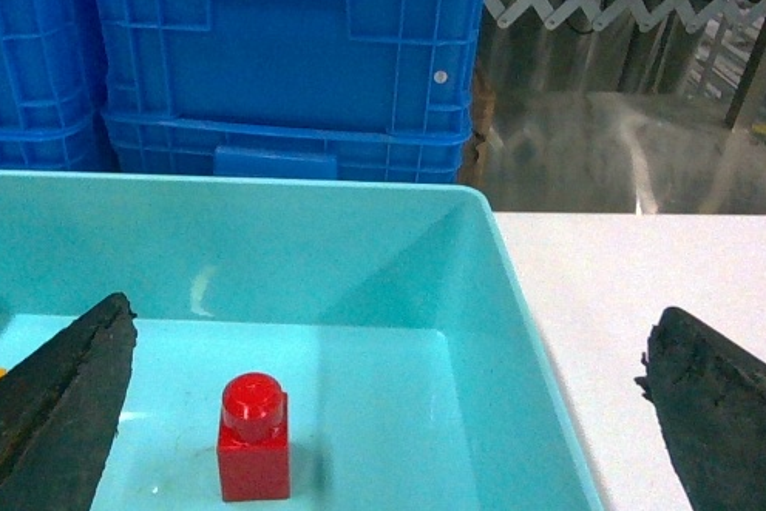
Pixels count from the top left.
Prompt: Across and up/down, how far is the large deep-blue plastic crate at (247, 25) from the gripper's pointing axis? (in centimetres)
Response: left: 8.4; down: 6.7

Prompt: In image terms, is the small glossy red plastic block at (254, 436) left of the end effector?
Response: yep

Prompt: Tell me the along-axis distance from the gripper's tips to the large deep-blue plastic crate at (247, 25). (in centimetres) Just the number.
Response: 39.9

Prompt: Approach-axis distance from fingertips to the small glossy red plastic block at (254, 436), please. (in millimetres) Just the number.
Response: 100

